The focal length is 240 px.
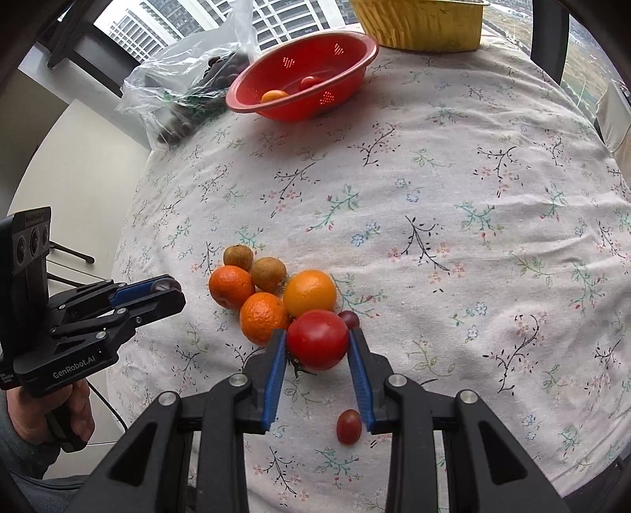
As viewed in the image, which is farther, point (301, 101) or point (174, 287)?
point (301, 101)

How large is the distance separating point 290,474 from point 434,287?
7.45 inches

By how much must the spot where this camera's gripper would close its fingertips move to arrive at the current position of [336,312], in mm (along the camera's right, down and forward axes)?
(13, -8, 44)

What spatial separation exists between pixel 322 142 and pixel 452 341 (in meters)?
0.215

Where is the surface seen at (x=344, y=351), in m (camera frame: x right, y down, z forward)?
(0.013, 0.037, 0.113)

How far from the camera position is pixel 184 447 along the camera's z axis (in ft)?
0.190

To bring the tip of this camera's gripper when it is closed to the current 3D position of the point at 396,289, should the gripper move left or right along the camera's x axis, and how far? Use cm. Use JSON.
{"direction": "right", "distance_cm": 5.3}

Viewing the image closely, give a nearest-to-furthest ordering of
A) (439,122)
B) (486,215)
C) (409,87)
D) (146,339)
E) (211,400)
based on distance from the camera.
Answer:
(211,400) → (486,215) → (439,122) → (409,87) → (146,339)

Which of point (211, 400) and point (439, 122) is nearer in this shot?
point (211, 400)

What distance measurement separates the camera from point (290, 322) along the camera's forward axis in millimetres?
165

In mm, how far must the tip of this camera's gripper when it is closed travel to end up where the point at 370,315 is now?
50

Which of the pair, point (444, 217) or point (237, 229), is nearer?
point (444, 217)

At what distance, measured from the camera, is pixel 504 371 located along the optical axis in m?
0.116

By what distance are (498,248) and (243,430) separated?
0.612 ft

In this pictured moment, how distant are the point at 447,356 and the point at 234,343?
0.169 metres

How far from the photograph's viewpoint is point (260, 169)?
246mm

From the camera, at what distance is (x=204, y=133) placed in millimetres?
329

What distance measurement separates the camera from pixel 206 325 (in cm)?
21.3

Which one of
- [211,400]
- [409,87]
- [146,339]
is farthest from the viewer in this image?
[146,339]

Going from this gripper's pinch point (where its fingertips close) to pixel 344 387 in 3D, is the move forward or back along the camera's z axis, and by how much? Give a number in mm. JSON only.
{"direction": "forward", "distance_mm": 28}

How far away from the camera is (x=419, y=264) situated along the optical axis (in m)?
0.159

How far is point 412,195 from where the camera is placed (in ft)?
0.567

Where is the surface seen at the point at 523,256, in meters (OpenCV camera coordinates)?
(0.151, -0.013, 0.129)

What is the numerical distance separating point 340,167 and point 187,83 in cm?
40.8

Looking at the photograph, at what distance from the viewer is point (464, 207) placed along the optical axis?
0.511ft

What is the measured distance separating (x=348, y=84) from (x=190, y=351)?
0.319 metres

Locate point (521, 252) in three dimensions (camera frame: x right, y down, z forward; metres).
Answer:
(0.151, -0.016, 0.130)
